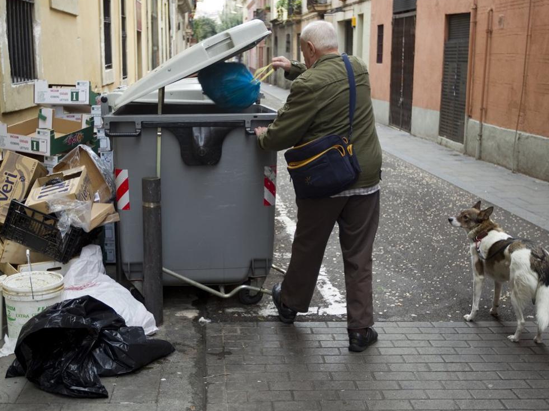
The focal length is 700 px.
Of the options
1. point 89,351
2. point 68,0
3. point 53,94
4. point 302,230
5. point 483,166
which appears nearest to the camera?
point 89,351

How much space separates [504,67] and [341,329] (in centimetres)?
837

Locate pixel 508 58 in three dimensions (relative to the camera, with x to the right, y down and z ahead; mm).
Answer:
(3809, -2407, 11569)

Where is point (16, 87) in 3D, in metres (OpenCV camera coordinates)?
(-2.21, -1.02, 5.98)

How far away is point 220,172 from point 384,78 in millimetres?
15385

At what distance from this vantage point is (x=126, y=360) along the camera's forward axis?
3845 mm

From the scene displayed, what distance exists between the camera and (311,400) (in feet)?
12.1

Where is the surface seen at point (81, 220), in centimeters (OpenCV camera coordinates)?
(-130, 10, 470)

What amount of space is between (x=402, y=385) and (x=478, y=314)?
142cm

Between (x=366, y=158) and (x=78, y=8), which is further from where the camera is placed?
(x=78, y=8)

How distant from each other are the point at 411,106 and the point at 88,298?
45.5 feet

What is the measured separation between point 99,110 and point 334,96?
2.63 m

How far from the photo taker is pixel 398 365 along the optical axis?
4167 mm

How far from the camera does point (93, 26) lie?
420 inches

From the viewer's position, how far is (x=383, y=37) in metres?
19.7

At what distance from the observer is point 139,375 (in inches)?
152

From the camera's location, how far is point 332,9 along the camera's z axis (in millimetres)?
27329

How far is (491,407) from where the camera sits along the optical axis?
3670 millimetres

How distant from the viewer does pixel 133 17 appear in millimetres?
16874

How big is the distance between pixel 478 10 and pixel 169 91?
7.71 metres

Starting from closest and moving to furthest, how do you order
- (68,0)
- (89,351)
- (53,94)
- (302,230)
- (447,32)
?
(89,351)
(302,230)
(53,94)
(68,0)
(447,32)

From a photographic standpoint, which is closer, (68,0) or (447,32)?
(68,0)
